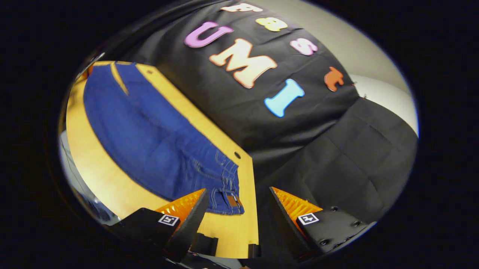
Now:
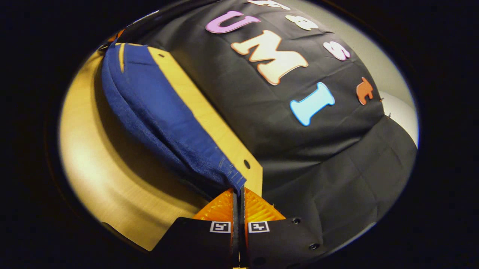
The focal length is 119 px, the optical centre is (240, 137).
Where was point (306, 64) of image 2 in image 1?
[275, 65]
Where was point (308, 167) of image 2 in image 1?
[293, 152]
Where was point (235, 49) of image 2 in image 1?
[213, 61]
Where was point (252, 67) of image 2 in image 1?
[230, 76]
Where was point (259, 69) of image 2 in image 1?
[236, 76]
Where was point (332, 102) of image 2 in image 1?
[302, 94]
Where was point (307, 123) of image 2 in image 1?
[281, 115]
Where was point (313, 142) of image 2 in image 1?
[291, 130]
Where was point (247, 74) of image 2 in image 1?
[226, 82]
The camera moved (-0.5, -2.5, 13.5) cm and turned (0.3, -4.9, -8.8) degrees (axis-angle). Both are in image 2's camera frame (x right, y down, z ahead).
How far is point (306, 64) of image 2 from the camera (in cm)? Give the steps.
Match in image 1: (275, 65)
Lens distortion: too large to triangulate
Depth: about 42.4 cm
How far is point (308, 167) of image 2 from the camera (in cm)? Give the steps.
Match in image 1: (293, 152)
Lens distortion: too large to triangulate
Depth: about 72.6 cm
